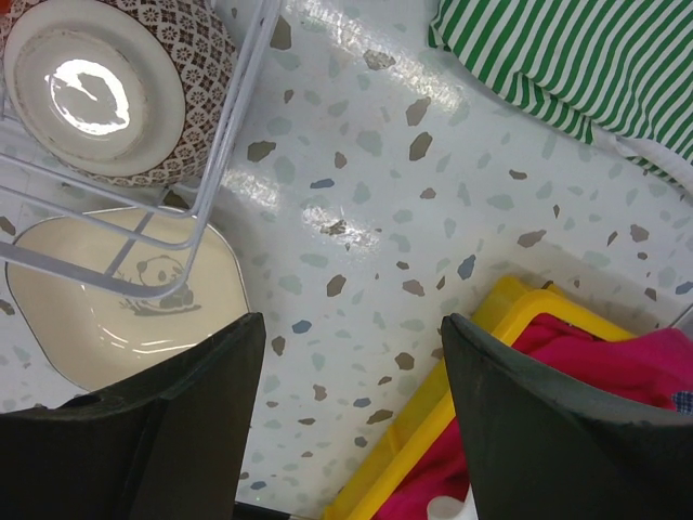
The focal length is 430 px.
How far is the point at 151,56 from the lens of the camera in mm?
181

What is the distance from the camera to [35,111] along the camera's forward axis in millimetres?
179

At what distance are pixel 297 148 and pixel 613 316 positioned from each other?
30.6 centimetres

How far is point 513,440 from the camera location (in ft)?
0.27

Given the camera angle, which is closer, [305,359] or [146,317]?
[146,317]

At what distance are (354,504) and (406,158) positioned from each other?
313 millimetres

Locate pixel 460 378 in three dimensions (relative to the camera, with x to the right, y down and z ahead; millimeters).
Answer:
(30, 32, 122)

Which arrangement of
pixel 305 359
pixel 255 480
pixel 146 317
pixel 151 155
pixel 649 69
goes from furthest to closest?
pixel 255 480, pixel 305 359, pixel 146 317, pixel 649 69, pixel 151 155

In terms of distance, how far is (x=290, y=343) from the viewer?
0.35 meters

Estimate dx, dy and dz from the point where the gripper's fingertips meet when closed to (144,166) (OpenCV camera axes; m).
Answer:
(-0.101, -0.067, 0.056)

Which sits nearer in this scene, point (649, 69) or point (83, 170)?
point (83, 170)

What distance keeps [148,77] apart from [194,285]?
0.17 meters

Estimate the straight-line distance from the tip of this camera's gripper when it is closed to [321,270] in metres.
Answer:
0.17

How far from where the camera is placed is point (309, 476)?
42.6 centimetres

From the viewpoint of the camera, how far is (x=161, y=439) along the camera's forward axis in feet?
0.23

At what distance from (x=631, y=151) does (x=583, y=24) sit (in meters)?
0.09

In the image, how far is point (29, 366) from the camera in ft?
1.09

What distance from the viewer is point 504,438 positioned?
86 millimetres

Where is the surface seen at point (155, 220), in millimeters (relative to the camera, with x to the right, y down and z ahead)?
(-136, -32, 289)

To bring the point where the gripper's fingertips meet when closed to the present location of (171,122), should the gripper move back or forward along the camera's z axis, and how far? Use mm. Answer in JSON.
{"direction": "forward", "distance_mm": 46}

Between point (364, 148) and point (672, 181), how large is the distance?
22.6cm

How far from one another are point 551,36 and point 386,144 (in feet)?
0.37

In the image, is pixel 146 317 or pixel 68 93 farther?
pixel 146 317

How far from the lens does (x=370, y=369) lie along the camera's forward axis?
1.215ft

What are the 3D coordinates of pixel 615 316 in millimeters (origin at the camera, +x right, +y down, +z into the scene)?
(229, 44, 371)

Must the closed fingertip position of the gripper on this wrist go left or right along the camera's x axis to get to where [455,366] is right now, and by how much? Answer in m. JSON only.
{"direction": "right", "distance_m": 0.032}

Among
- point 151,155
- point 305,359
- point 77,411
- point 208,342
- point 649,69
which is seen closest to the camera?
point 77,411
